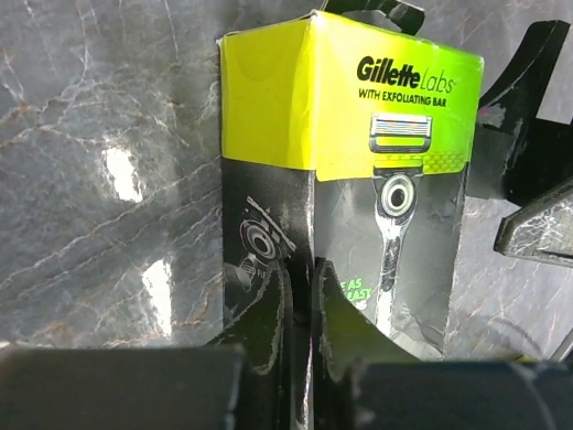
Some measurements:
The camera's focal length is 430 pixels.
- Report the distance the box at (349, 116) lies ahead of the fingertips along the gripper's heading.
Options: 3 centimetres | 6 centimetres
- 3 centimetres
